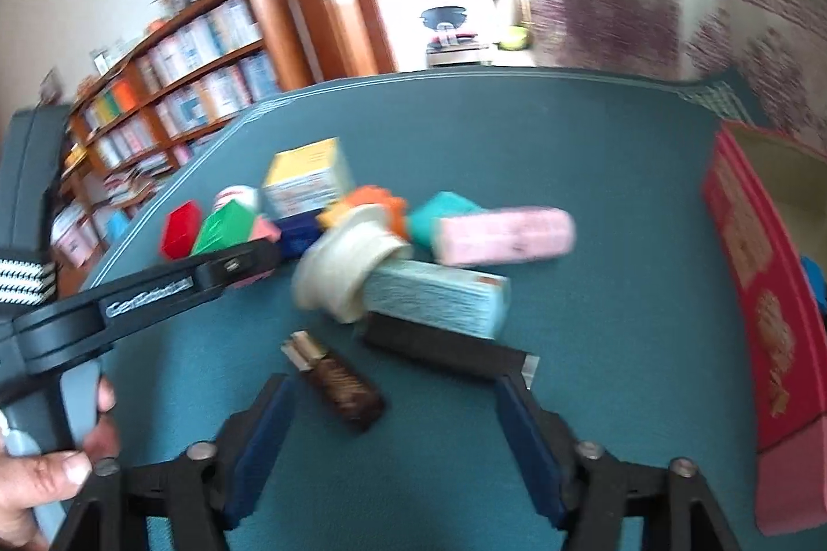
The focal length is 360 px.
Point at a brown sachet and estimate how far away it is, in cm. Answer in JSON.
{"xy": [338, 382], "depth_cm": 14.8}
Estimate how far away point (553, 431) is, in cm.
7.9
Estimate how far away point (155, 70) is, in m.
1.070
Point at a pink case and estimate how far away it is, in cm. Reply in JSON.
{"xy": [502, 234], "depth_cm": 16.1}
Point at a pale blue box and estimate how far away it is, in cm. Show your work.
Pixel: (435, 296)
Endpoints: (429, 326), (441, 266)
Size in the image = √((441 − 429)² + (326 − 266)²) = 61 px
Actual size ≈ 2.8 cm
Distance from the camera = focal length × actual size / size in the image = 360 × 2.8 / 61 = 16.5 cm
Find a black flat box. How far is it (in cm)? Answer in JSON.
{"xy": [448, 349], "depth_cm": 14.7}
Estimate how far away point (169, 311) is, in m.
0.104
